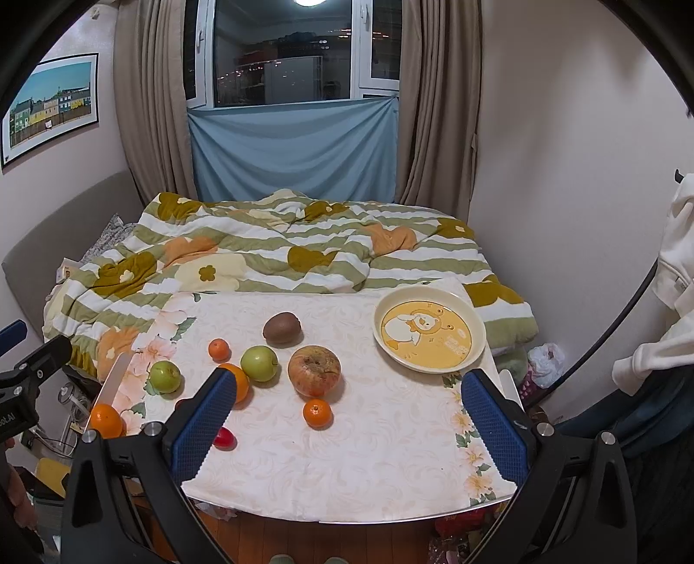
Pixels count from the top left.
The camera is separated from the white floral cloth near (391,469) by 27.5 centimetres.
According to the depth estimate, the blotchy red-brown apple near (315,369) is 32.5 centimetres from the camera.
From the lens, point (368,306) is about 50.4 centimetres away.
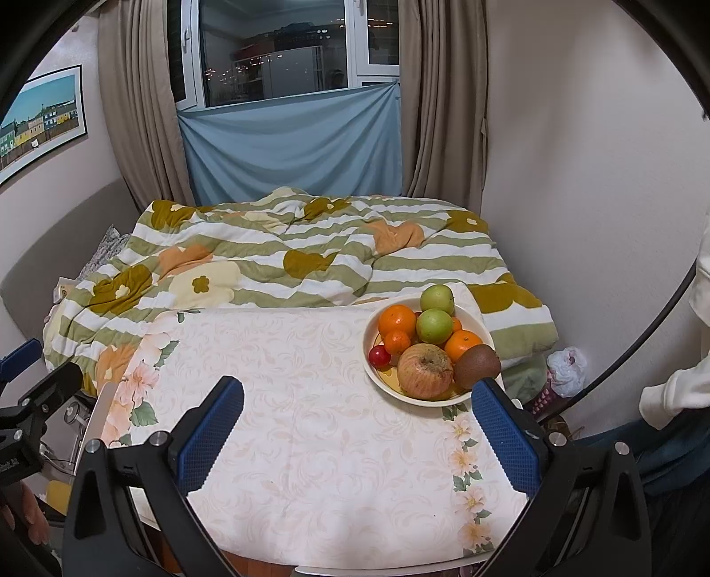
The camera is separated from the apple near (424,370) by 30.3 centimetres.
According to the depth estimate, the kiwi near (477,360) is 30.3 centimetres from the camera.
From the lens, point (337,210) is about 117.2 centimetres away.
